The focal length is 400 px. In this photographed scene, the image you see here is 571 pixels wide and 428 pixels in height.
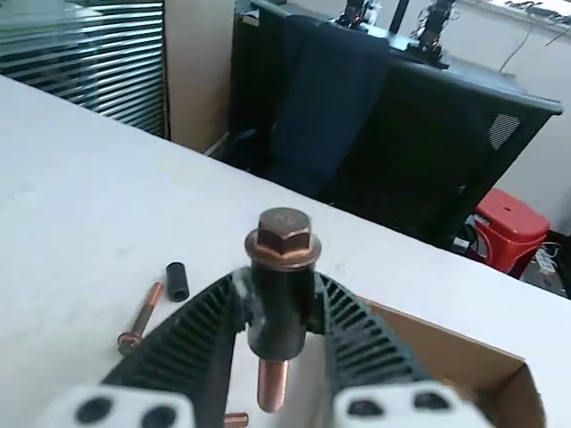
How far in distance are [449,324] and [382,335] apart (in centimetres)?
36.8

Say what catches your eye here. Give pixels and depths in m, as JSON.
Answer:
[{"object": "red stool", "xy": [508, 232], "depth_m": 1.396}, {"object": "copper bolt", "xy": [284, 239], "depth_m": 0.107}]

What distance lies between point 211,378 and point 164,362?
0.036 feet

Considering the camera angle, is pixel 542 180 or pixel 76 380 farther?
pixel 542 180

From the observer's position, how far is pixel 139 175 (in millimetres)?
512

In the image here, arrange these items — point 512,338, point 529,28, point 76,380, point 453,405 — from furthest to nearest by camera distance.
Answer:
point 529,28, point 512,338, point 76,380, point 453,405

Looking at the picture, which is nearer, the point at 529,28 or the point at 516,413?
the point at 516,413

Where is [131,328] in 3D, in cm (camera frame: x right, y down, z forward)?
(-13.3, 9.4, 33.1)

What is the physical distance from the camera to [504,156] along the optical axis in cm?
70.8

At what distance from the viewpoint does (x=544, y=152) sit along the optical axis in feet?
6.764

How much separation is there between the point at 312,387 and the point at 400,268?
208 millimetres

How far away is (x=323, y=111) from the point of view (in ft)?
2.194

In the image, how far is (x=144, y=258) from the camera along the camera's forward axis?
0.398 metres

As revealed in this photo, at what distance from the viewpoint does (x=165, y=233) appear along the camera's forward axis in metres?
0.435

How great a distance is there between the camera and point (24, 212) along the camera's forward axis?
0.408 metres

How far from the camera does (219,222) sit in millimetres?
474

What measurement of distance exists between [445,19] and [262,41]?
1016 millimetres

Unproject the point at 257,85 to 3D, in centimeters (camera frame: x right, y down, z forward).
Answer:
(-6.9, -24.8, 77.4)
